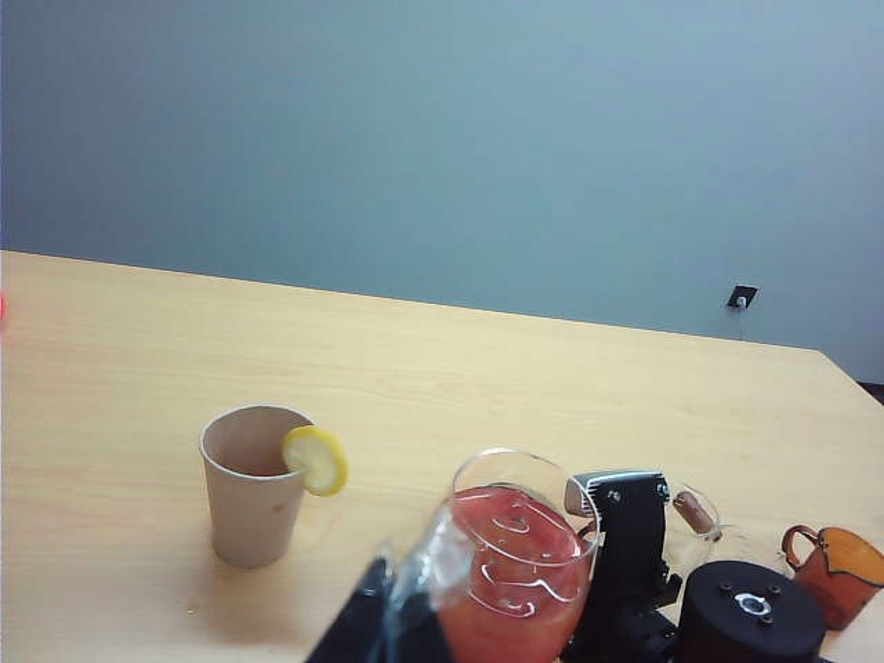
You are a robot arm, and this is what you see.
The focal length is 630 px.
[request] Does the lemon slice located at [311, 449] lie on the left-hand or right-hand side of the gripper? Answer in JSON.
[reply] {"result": "left"}
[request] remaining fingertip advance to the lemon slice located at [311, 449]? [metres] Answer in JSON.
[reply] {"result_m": 0.24}
